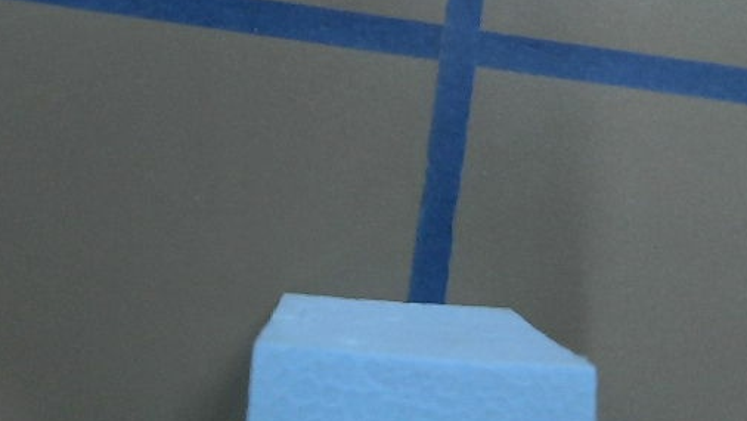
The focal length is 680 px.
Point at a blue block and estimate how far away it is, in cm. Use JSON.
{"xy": [375, 393], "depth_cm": 11.6}
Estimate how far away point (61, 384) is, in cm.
17.5
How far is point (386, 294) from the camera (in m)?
0.179
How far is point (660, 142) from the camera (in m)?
0.185
